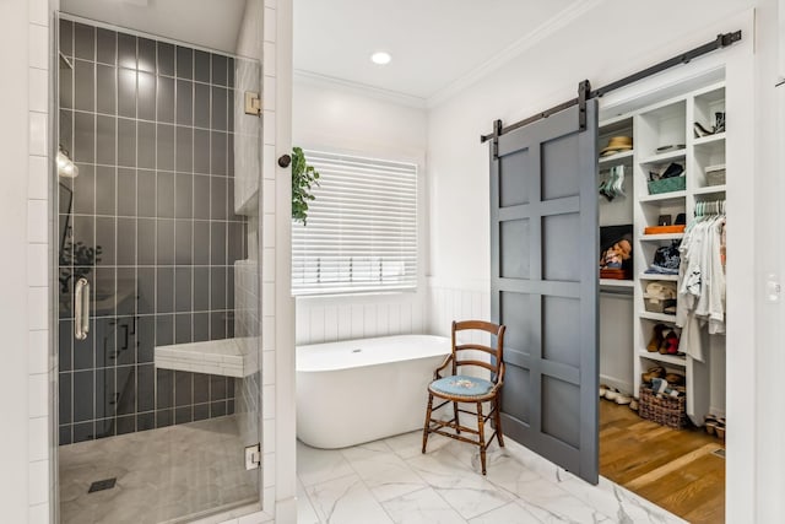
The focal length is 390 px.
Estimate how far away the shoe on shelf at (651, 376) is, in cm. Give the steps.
Endpoints: (641, 381), (664, 369)
Real size ≈ 20.9 cm
Size in pixels = √((664 − 641)² + (381 − 369)²) = 26 px
Distance = focal length × real size ÷ size in pixels = 390 × 20.9 ÷ 26 = 313.5 cm
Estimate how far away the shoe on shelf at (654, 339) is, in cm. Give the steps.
Endpoints: (661, 323), (652, 352)
Real size ≈ 24.5 cm
Size in pixels = √((661 − 652)² + (352 − 323)²) = 30 px
Distance = focal length × real size ÷ size in pixels = 390 × 24.5 ÷ 30 = 318.5 cm
